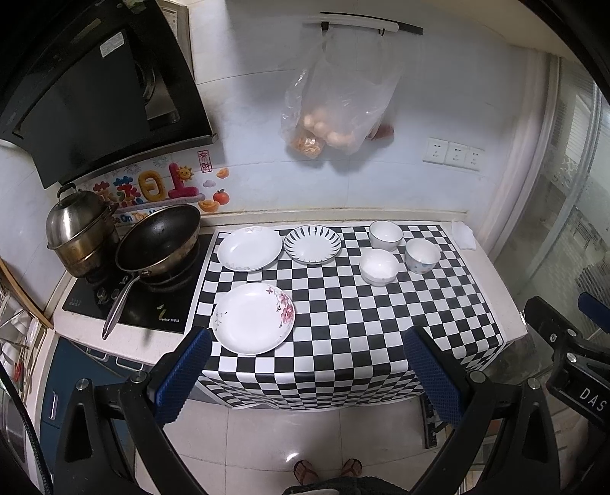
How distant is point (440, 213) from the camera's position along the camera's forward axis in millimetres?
824

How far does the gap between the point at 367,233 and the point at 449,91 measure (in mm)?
579

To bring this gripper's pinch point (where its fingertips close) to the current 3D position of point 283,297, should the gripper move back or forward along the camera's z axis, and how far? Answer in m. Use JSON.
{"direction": "forward", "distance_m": 0.447}

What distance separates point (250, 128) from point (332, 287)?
524 millimetres

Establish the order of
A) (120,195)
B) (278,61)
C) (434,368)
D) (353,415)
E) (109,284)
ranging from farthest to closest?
(353,415) > (120,195) > (109,284) > (278,61) > (434,368)

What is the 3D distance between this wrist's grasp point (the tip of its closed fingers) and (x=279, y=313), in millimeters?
452

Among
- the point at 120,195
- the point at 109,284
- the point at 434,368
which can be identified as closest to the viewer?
the point at 434,368

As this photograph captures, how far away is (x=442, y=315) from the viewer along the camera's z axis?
0.540 metres

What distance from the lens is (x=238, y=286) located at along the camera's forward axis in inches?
25.07

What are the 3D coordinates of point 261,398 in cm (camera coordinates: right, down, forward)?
(-12.5, 39.2, 55.7)

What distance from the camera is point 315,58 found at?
0.433 m

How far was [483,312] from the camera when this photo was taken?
53.0 cm

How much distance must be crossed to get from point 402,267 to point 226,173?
641 mm

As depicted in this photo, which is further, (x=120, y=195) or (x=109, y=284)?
(x=120, y=195)

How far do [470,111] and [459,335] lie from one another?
2.309 ft

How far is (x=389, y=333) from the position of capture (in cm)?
51.8

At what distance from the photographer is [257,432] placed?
3.013 feet

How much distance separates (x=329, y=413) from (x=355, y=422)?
5.64 inches

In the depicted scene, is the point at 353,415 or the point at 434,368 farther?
the point at 353,415

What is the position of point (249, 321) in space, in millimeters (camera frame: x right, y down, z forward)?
(-142, 158, 552)

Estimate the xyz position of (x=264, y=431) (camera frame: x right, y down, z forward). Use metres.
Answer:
(-0.214, 0.878, 0.924)

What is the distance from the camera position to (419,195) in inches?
30.73

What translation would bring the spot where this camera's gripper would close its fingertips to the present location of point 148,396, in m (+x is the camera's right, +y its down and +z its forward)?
(-0.056, 0.015, -0.072)

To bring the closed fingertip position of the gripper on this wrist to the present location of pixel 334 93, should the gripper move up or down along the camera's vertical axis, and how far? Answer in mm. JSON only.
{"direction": "up", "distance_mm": 454}

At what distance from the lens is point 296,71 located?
1.578 ft

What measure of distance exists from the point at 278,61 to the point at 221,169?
39.4cm

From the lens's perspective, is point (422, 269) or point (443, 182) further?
point (443, 182)
